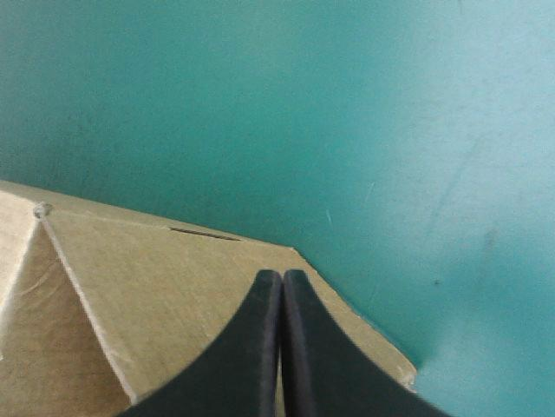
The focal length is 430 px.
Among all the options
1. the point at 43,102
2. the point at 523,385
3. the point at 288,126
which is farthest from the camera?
the point at 43,102

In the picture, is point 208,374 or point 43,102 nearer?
point 208,374

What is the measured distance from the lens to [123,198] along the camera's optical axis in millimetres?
377

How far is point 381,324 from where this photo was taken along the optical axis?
0.847ft

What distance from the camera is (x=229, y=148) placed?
326mm

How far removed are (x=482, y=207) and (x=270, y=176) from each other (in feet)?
0.453

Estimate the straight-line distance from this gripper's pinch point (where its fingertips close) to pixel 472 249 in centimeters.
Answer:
15.6

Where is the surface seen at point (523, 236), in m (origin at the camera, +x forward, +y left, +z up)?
(0.225, -0.129, -0.025)

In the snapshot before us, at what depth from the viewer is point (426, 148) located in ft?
0.833

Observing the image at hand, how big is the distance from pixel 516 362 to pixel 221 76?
0.269 metres

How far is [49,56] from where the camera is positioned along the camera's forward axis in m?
0.449

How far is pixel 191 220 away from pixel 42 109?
232mm

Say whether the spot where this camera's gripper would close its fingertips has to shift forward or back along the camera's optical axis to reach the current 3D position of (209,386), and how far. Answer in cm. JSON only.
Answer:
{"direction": "back", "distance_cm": 5.6}

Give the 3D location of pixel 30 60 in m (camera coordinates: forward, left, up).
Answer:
(0.464, 0.264, 0.137)

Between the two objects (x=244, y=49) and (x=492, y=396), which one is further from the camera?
(x=244, y=49)

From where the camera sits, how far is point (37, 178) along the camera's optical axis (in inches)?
17.29

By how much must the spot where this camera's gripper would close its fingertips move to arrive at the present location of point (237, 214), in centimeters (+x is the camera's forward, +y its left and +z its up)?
(19.5, 3.1, 1.3)

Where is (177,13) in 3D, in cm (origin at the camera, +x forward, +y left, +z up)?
(36.6, 8.4, 14.8)

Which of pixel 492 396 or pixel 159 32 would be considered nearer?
pixel 492 396

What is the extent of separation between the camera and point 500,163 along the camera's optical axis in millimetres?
234

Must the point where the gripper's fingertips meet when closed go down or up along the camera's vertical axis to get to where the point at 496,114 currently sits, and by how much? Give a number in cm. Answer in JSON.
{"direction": "up", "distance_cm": 7.3}

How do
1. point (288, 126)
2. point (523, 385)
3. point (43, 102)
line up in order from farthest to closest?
point (43, 102), point (288, 126), point (523, 385)

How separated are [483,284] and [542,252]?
0.109 feet

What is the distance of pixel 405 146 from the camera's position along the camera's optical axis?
260 millimetres

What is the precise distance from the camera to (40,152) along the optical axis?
441 millimetres

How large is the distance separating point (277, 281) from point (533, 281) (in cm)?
17.4
